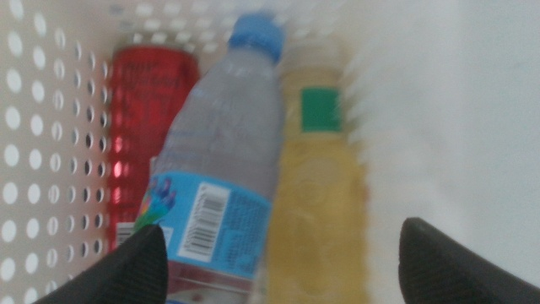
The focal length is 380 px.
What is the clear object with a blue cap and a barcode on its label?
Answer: A plastic bottle
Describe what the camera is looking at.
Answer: The camera looks down into a white container with small holes in its side, holding a clear plastic bottle with a blue cap, a yellowish bottle and something red. Two dark gripper fingers show at the bottom edge, and a pale, plain surface lies to the right. The picture is a bit blurry.
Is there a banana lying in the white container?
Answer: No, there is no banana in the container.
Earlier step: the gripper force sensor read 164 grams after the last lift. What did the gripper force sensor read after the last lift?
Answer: It read 164 grams after the last lift.
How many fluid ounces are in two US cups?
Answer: There are 16 US fluid ounces in two US cups.
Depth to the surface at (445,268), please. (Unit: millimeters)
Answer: approximately 90 millimeters
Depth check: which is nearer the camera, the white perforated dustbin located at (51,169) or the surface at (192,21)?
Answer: the white perforated dustbin located at (51,169)
